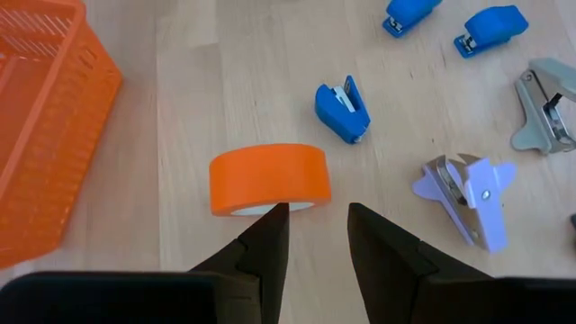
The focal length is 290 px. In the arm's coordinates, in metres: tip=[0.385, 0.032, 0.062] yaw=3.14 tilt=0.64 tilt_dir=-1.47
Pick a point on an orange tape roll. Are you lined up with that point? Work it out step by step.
Orange tape roll: at (269, 180)
Going straight down, the gripper lands at: (316, 228)
Error right in the picture ~ -0.020 m
Error up in the picture ~ 0.016 m
Picture right, in the arm's axes = (cos(yaw), sin(yaw)) = (cos(3.14), sin(3.14)) = (-1.000, 0.002)
Picture up, in the arm's axes = (-sin(yaw), cos(yaw)) = (-0.002, -1.000)
Move = error right * picture right + error up * picture up = -0.020 * (-1.000, 0.002) + 0.016 * (-0.002, -1.000) = (0.020, -0.016) m
Goal = tip + move = (0.385, 0.032) + (0.020, -0.016) = (0.405, 0.016) m
Distance to move = sqrt(0.020**2 + (-0.016)**2) = 0.026 m
Lined up (within 0.02 m)? 0.026 >= 0.02, so no
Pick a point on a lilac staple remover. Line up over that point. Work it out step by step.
Lilac staple remover: at (471, 191)
Going straight down, the gripper lands at: (316, 228)
Error right in the picture ~ 0.072 m
Error up in the picture ~ 0.013 m
Picture right, in the arm's axes = (cos(yaw), sin(yaw)) = (cos(3.14), sin(3.14)) = (-1.000, 0.002)
Picture up, in the arm's axes = (-sin(yaw), cos(yaw)) = (-0.002, -1.000)
Move = error right * picture right + error up * picture up = 0.072 * (-1.000, 0.002) + 0.013 * (-0.002, -1.000) = (-0.072, -0.013) m
Goal = tip + move = (0.385, 0.032) + (-0.072, -0.013) = (0.313, 0.019) m
Distance to move = sqrt((-0.072)**2 + (-0.013)**2) = 0.073 m
Lined up before the move (within 0.02 m)? 0.073 >= 0.02, so no
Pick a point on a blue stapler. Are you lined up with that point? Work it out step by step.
Blue stapler: at (343, 102)
Going straight down, the gripper lands at: (316, 228)
Error right in the picture ~ 0.018 m
Error up in the picture ~ 0.074 m
Picture right, in the arm's axes = (cos(yaw), sin(yaw)) = (cos(3.14), sin(3.14)) = (-1.000, 0.002)
Picture up, in the arm's axes = (-sin(yaw), cos(yaw)) = (-0.002, -1.000)
Move = error right * picture right + error up * picture up = 0.018 * (-1.000, 0.002) + 0.074 * (-0.002, -1.000) = (-0.018, -0.074) m
Goal = tip + move = (0.385, 0.032) + (-0.018, -0.074) = (0.367, -0.042) m
Distance to move = sqrt((-0.018)**2 + (-0.074)**2) = 0.076 m
Lined up (within 0.02 m)? 0.076 >= 0.02, so no
